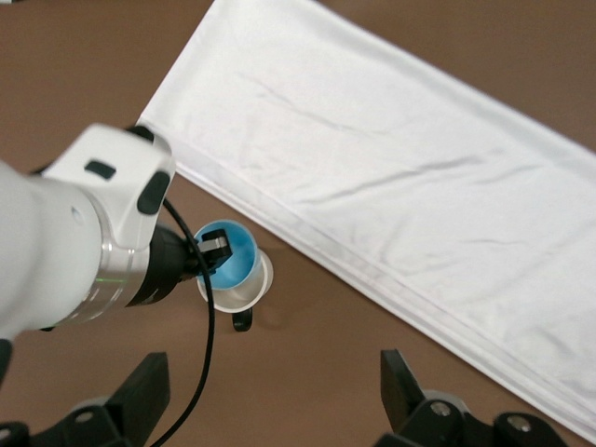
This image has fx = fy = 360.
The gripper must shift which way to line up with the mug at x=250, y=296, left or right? The answer is left.
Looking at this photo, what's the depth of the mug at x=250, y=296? About 18.8 inches from the camera.
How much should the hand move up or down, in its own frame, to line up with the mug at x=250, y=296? Go 2.8 inches down.
